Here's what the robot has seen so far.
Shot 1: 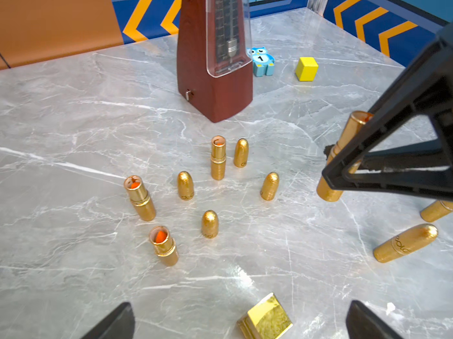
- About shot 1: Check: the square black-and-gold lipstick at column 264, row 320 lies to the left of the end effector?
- No
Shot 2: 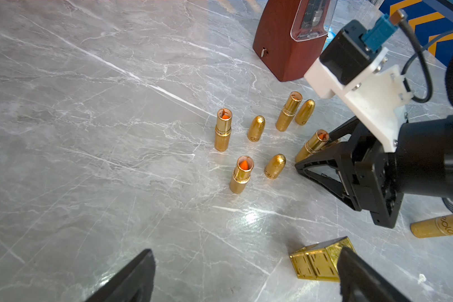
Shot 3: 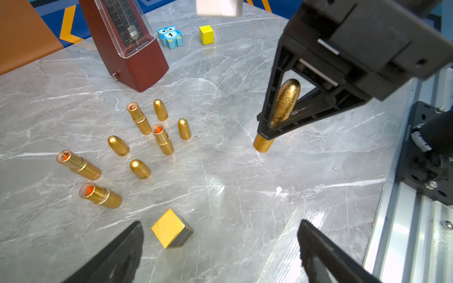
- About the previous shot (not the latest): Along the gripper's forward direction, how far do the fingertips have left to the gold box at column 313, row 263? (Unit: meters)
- About 0.041 m
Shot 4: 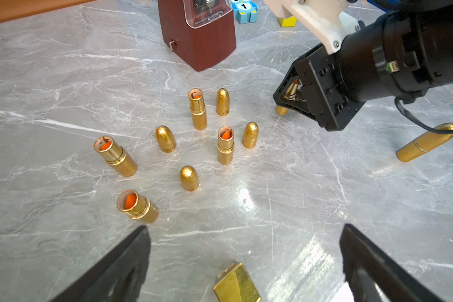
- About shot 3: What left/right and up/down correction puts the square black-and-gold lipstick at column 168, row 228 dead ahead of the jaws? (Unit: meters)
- Left by 0.048 m, down by 0.046 m
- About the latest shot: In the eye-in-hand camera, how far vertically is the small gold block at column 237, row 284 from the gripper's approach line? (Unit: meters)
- Down by 0.053 m
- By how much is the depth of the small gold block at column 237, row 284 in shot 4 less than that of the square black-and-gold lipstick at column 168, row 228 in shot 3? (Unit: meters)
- 0.020 m
